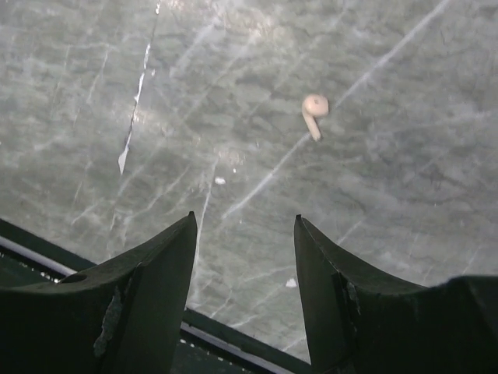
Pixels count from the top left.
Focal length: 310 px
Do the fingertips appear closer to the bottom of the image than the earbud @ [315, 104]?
yes
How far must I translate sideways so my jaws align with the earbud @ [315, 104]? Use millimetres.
right 47 mm
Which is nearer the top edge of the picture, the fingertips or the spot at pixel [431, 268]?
the fingertips
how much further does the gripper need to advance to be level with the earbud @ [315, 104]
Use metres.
0.097 m
